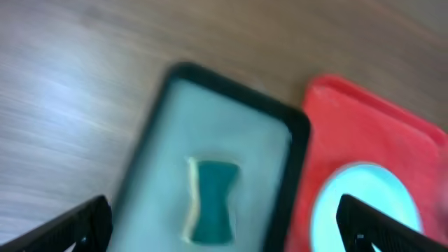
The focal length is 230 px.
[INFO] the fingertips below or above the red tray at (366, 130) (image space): Below
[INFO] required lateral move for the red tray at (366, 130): Right
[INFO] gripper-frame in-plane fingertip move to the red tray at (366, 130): Right by 22 centimeters, then down by 9 centimeters
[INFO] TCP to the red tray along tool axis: 24 centimeters
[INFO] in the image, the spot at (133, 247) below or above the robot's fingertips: Below
